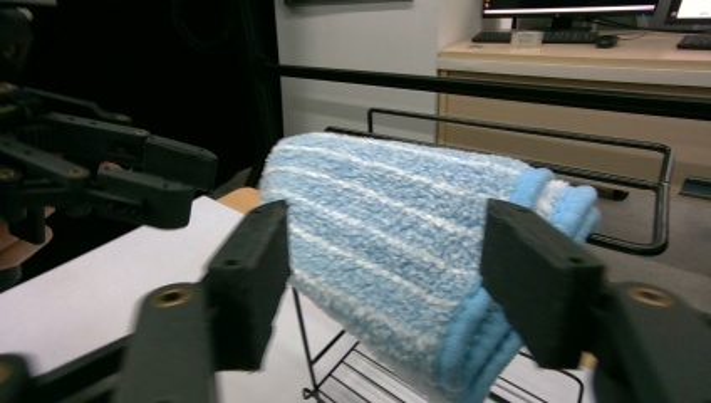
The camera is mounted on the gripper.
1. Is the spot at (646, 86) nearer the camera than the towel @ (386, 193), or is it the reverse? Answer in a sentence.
Of the spot at (646, 86) and the towel @ (386, 193), the lower depth value goes to the towel @ (386, 193).
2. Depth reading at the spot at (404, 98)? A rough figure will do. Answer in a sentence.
In camera coordinates, the spot at (404, 98) has a depth of 152 centimeters.
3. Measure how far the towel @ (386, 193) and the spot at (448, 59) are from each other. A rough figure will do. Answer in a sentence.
Taking depth into account, the towel @ (386, 193) and the spot at (448, 59) are 131 centimeters apart.
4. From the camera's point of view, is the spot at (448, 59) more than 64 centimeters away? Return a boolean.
true
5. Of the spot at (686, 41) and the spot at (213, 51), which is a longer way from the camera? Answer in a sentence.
Between the spot at (686, 41) and the spot at (213, 51), the more distant from the lens is the spot at (213, 51).
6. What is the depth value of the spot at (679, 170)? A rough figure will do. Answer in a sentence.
The camera sees the spot at (679, 170) at a depth of 110 centimeters.
